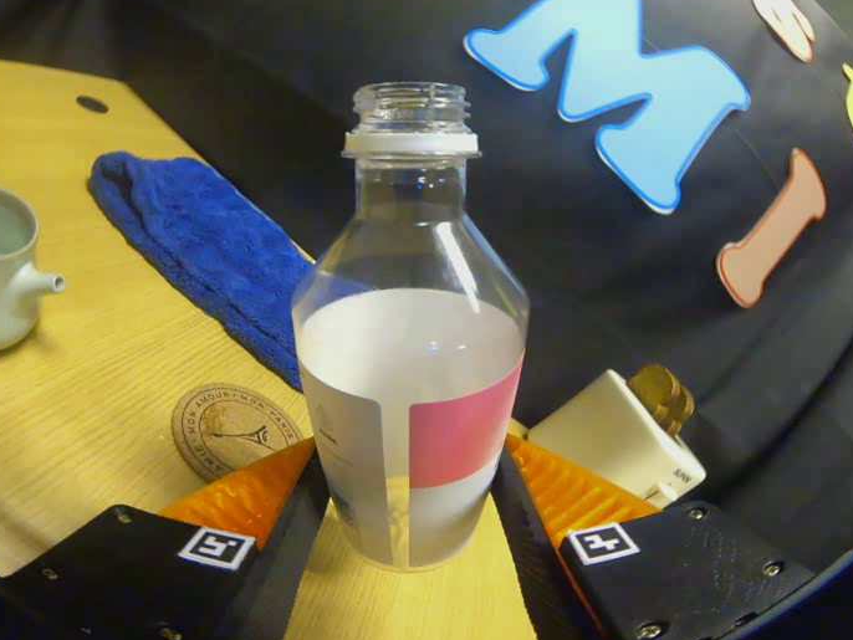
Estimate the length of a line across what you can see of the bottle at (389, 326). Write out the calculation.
Real span ≈ 5.4 cm
Edge pixels: (294, 326), (526, 326)
Span in the image = 526 - 294 = 232 px
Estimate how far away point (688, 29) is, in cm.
35.7
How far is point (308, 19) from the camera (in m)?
0.432
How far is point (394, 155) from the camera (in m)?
0.082
